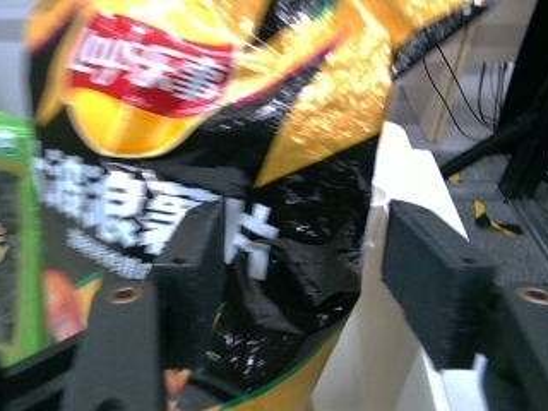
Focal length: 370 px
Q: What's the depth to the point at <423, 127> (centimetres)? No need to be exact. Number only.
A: 157
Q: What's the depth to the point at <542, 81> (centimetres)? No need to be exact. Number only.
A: 99
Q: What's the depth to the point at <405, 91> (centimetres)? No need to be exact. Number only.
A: 174
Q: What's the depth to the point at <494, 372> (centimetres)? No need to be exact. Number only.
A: 7
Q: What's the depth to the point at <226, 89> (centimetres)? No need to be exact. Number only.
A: 9
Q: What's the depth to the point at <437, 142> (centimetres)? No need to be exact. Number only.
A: 151
